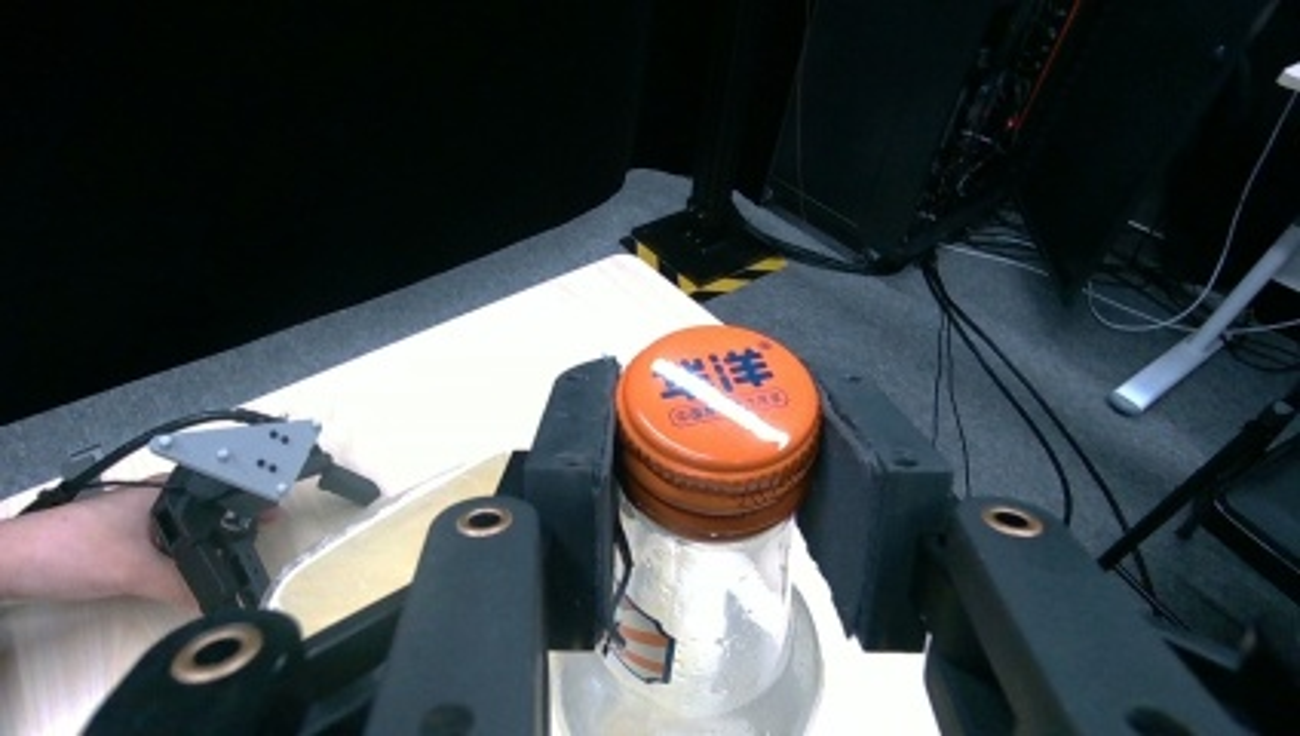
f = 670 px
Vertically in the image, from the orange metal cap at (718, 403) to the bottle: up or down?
Down

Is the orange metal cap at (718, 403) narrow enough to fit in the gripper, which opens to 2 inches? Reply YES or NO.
YES

